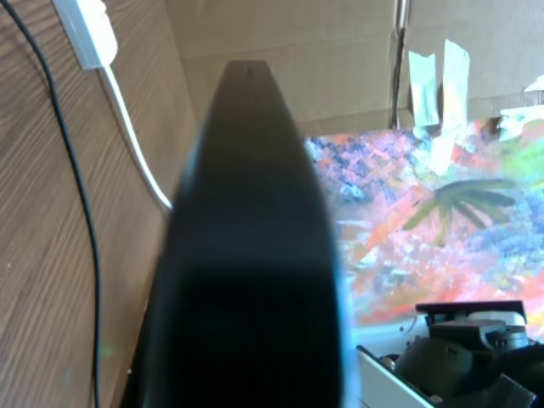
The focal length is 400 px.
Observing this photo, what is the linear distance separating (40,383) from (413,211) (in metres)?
1.094

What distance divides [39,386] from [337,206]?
40.17 inches

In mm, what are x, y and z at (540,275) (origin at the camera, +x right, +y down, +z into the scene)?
(820, 220, 1249)

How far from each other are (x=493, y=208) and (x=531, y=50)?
1.402 feet

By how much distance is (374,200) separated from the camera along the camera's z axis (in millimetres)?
1056

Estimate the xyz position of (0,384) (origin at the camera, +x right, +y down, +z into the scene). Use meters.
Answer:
(-0.045, 0.030, 0.062)

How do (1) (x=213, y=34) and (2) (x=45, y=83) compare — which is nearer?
(2) (x=45, y=83)

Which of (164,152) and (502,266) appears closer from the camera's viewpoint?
(164,152)

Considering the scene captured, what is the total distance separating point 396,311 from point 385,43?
87.7 centimetres

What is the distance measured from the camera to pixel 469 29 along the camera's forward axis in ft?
2.529

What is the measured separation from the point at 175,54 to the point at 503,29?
626mm

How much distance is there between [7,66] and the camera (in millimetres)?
285

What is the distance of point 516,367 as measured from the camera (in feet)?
0.645

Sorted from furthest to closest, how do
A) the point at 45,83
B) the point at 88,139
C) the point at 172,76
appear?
the point at 172,76, the point at 88,139, the point at 45,83

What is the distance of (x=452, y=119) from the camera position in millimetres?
896

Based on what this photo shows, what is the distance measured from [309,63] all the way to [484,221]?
26.41 inches

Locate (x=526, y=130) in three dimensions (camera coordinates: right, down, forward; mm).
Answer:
(576, -166, 928)

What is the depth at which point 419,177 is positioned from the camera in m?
1.007

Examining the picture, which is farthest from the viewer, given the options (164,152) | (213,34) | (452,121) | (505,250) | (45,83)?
(505,250)

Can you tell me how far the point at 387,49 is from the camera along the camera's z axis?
0.793 meters

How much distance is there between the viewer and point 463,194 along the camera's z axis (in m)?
1.044

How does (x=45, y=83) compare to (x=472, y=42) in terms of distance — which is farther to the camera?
(x=472, y=42)

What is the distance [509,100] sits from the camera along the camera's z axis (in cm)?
86.8
